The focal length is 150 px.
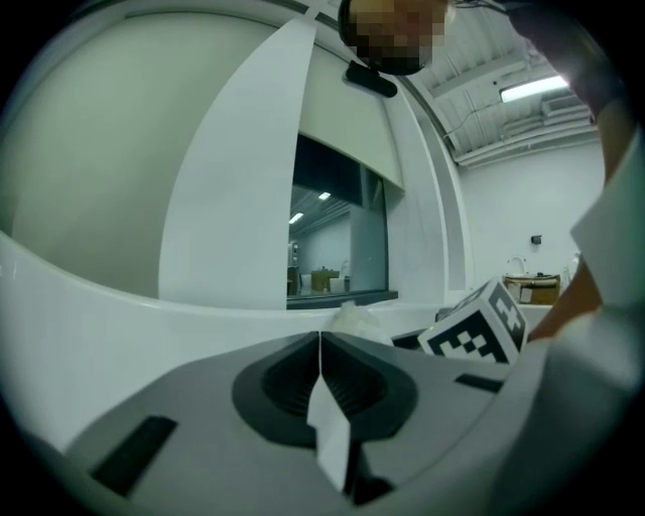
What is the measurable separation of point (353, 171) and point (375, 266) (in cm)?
71.9

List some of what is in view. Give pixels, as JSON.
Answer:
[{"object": "white bathtub", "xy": [101, 302]}]

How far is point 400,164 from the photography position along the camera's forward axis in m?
0.892

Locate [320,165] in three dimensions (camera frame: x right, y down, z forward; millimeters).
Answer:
(-16, -574, 861)

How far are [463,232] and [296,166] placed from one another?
162.9 cm

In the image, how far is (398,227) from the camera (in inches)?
36.27

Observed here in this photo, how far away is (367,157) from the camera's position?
0.673 m

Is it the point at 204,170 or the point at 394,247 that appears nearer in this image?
the point at 204,170

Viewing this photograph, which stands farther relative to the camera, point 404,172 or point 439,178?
point 439,178

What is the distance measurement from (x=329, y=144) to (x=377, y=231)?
68.6cm

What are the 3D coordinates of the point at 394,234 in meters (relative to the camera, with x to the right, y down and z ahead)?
(0.468, -0.156, 0.945)

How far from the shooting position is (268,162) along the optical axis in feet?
0.839

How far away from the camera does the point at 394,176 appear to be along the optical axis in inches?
31.99

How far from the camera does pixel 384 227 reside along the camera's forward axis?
39.82 inches

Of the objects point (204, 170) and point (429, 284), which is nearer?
point (204, 170)

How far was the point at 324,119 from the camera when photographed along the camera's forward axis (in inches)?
21.17

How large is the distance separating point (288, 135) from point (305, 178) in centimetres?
54.7

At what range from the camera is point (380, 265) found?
1.017m
